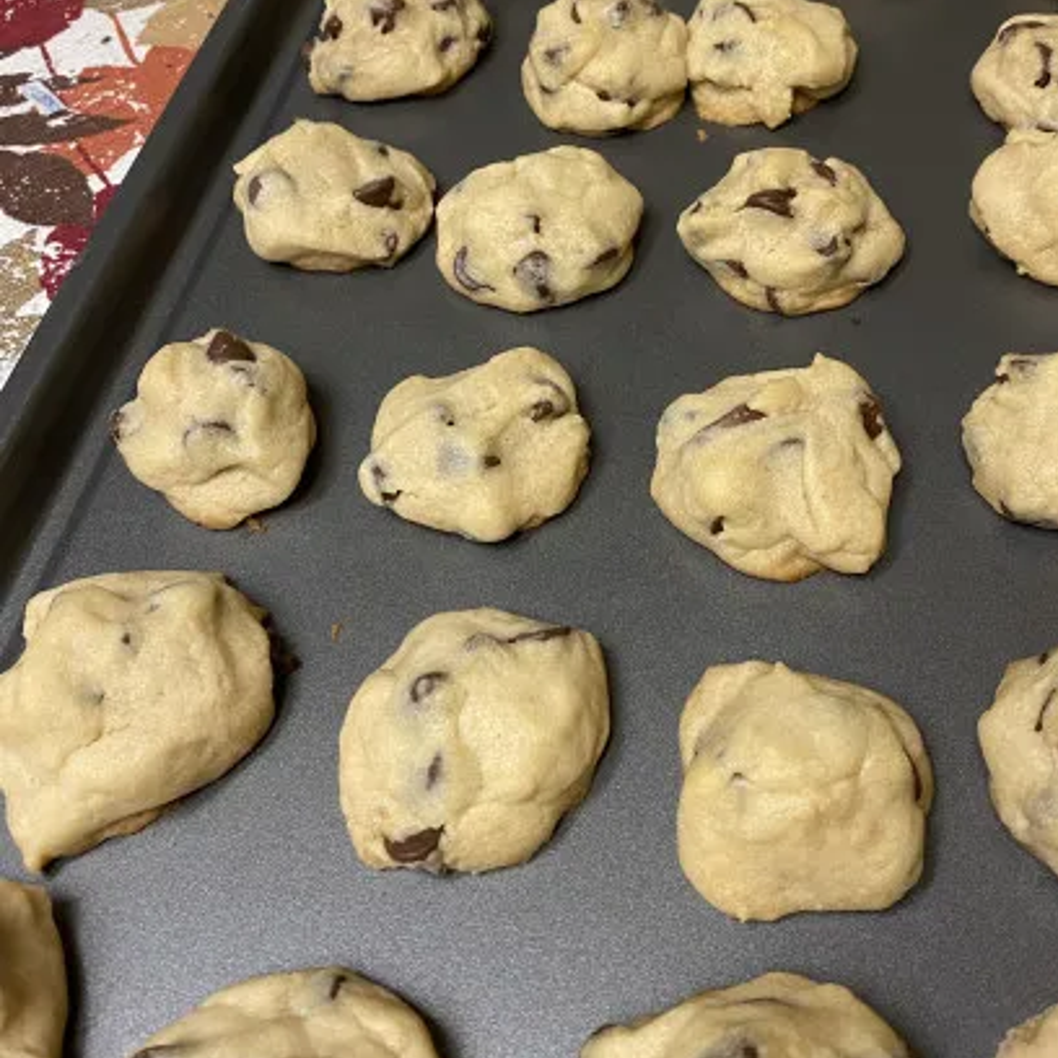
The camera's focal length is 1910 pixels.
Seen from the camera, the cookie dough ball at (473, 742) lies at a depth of 0.312 meters.
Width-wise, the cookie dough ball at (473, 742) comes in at 0.052 meters.
